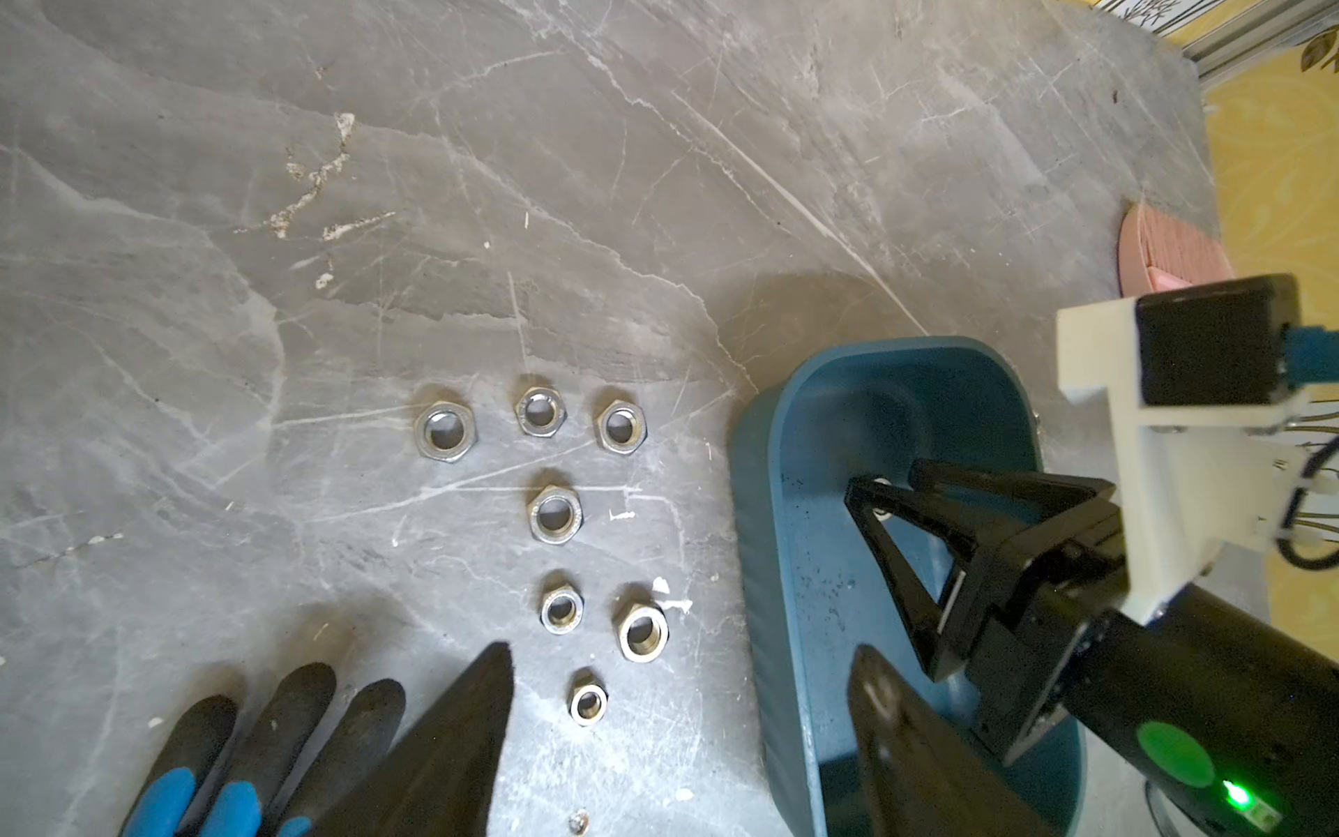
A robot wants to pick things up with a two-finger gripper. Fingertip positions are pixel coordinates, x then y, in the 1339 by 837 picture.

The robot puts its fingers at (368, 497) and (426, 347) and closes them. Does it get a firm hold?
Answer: No

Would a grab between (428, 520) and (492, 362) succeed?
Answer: Yes

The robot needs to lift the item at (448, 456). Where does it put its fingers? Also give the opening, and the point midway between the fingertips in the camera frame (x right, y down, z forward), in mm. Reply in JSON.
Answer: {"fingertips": [[418, 484], [474, 386]], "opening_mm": 46, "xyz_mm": [-100, 12, 209]}

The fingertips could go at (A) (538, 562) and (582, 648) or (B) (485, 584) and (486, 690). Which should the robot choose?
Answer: A

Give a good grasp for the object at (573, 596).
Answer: [[517, 632], [601, 583]]

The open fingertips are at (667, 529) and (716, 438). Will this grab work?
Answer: No

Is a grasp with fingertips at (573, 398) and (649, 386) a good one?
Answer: No

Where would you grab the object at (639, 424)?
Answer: [[607, 382], [629, 476]]

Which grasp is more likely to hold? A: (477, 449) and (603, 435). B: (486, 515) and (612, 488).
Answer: B

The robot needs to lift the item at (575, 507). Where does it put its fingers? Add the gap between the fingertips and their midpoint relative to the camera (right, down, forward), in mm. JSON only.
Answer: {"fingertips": [[517, 553], [589, 472]], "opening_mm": 47, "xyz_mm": [-56, 47, 221]}

